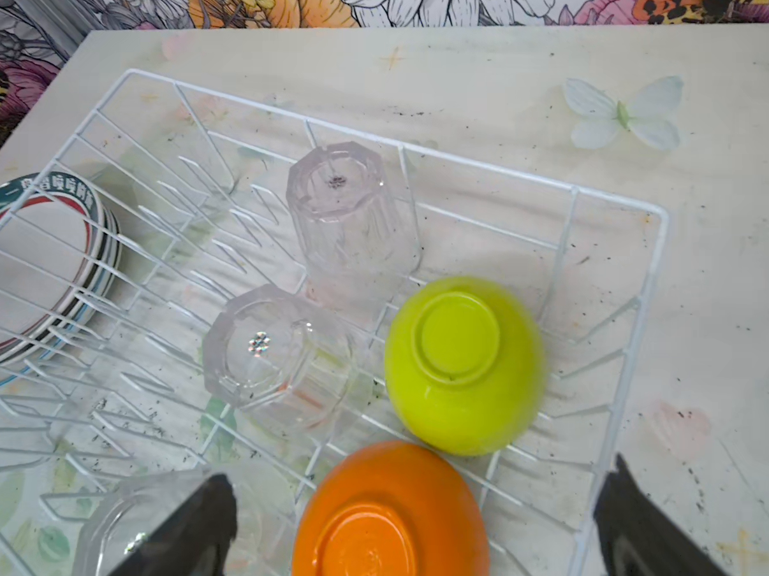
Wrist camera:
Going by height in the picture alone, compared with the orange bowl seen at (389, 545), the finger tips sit higher.
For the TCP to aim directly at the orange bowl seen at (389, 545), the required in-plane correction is 1.0 centimetres to the left and 13.0 centimetres down.
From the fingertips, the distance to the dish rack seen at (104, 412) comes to 38.6 centimetres.
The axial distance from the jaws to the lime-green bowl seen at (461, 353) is 13.3 centimetres.
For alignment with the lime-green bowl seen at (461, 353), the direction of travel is right.
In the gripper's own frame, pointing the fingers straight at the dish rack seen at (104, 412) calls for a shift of 26.1 centimetres to the left and 19.1 centimetres down.
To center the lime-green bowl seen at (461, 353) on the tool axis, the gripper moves 3.0 centimetres to the right and 7.1 centimetres down.
